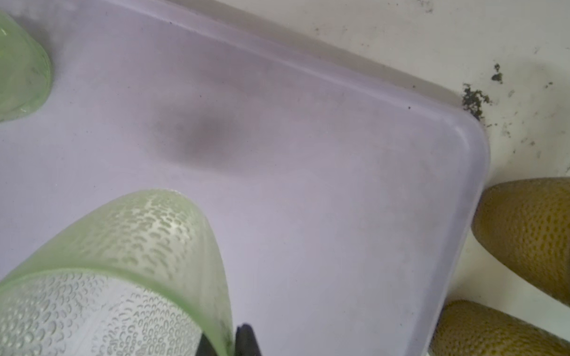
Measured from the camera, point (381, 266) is 25.3 centimeters away.
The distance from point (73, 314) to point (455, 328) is 23.8 centimeters.
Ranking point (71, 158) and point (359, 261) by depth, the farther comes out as point (359, 261).
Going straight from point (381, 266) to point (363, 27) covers 16.1 centimeters.
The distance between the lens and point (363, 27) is 23.0 centimeters.
